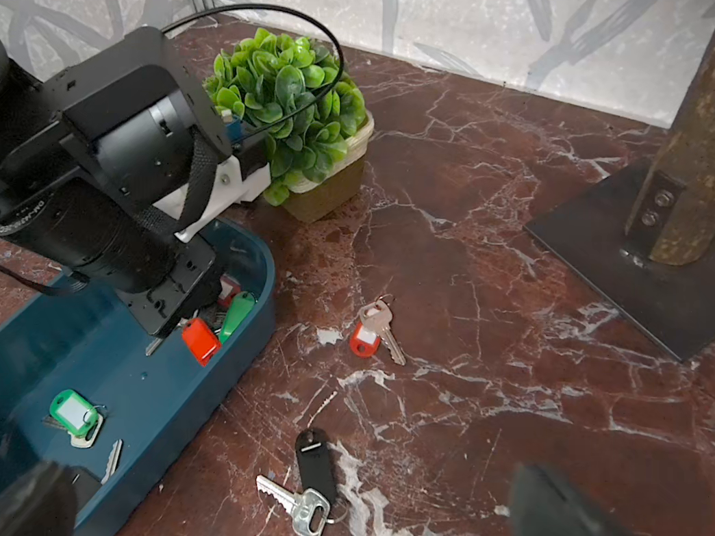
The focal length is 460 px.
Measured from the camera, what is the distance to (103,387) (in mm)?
362

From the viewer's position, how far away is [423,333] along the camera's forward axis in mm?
382

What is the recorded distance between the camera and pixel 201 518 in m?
0.312

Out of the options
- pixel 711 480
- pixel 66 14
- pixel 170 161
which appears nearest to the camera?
pixel 170 161

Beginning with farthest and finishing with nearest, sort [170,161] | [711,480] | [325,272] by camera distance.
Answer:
[325,272] > [711,480] > [170,161]

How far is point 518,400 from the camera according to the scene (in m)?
0.351

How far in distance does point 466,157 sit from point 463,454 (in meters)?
0.279

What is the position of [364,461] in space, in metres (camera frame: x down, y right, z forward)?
(0.120, 0.001, 0.330)

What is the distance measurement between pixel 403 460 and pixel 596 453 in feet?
0.394

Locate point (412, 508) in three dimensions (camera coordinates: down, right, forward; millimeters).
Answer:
(138, 31, 314)

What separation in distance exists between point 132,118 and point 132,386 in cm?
23.5

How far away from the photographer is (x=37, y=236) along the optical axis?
0.210m

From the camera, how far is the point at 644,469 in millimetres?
324

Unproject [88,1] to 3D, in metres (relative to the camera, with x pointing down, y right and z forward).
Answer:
(-0.393, -0.424, 0.639)

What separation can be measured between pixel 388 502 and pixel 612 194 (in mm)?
318

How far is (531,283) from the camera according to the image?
404 mm

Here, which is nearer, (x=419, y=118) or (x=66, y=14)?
(x=419, y=118)

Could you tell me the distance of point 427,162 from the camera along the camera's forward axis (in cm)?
49.3

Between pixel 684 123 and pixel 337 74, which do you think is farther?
pixel 337 74

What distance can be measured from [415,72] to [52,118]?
0.488 m

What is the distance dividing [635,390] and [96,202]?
1.187ft

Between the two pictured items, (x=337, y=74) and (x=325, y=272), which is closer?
(x=337, y=74)

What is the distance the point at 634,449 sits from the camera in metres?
0.331
